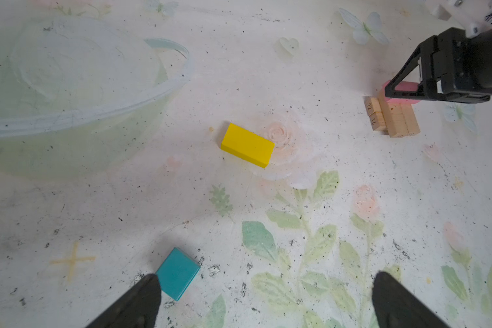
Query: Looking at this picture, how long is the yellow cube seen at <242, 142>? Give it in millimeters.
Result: 60mm.
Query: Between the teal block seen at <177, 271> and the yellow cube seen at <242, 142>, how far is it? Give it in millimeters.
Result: 142mm.
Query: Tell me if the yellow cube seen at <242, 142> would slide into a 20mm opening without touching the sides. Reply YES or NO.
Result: NO.
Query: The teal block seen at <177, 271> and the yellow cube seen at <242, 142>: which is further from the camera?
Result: The yellow cube.
